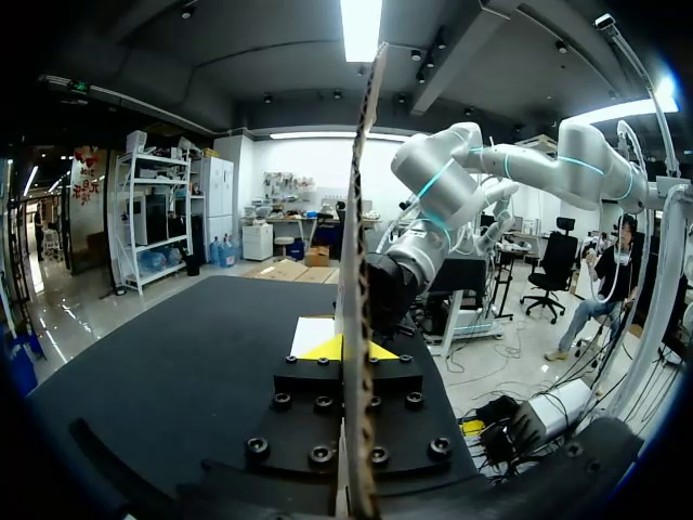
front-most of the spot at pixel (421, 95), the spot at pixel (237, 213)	the spot at pixel (421, 95)
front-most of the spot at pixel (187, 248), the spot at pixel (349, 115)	the spot at pixel (187, 248)
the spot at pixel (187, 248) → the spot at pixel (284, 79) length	340 cm
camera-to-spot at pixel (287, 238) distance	406 cm
